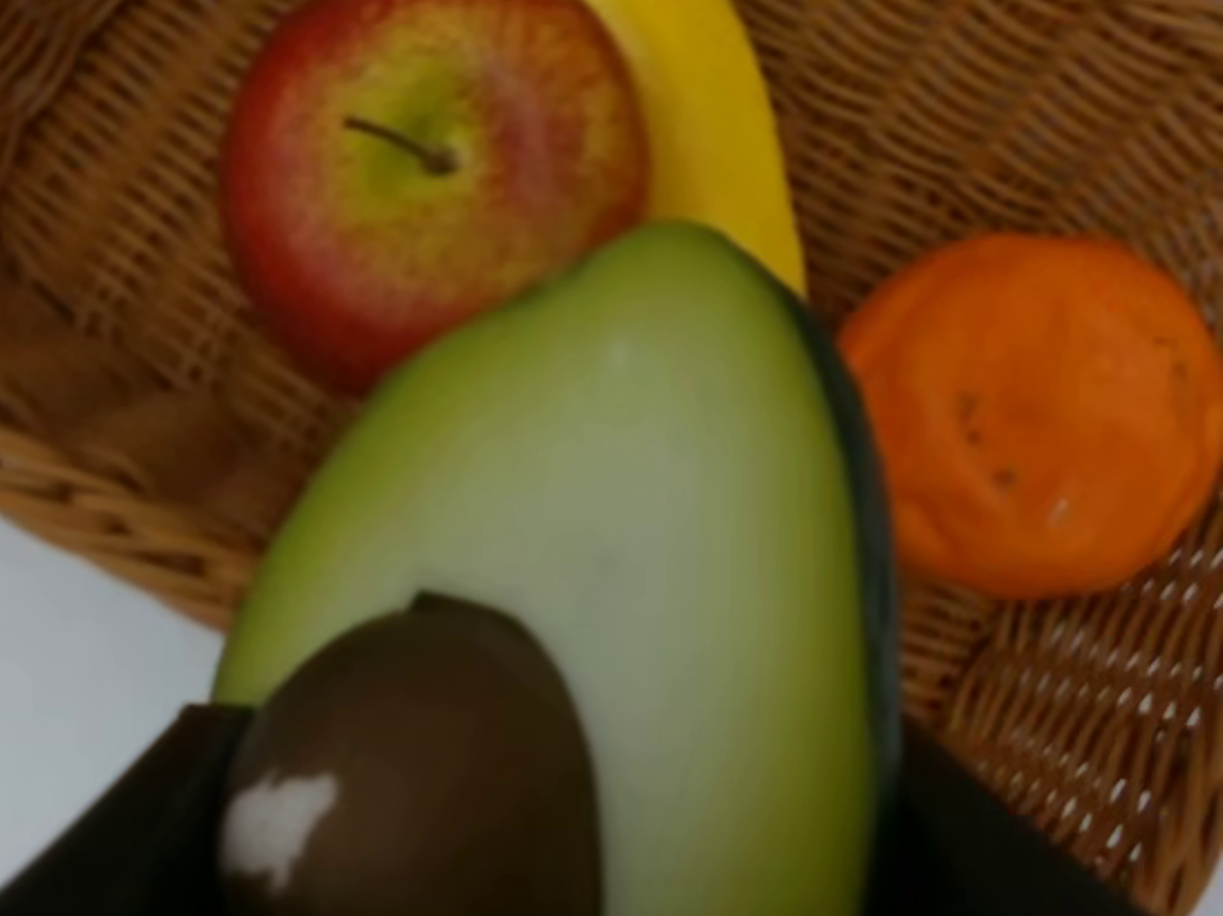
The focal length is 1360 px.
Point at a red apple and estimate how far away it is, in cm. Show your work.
Location: (438, 140)
Edges: (236, 254), (604, 30)
Size in pixels = sqrt((604 - 236)**2 + (254 - 30)**2) = 431 px
True size ~ 7.3 cm
Depth = focal length * true size / size in pixels = 1360 * 7.3 / 431 = 23.0 cm
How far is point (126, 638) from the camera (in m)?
0.297
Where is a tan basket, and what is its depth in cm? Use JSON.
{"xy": [19, 55], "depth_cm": 27.6}
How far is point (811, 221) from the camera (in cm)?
30.8
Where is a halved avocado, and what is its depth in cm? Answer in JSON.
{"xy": [627, 463], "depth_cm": 8.8}
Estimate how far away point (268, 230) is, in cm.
22.2
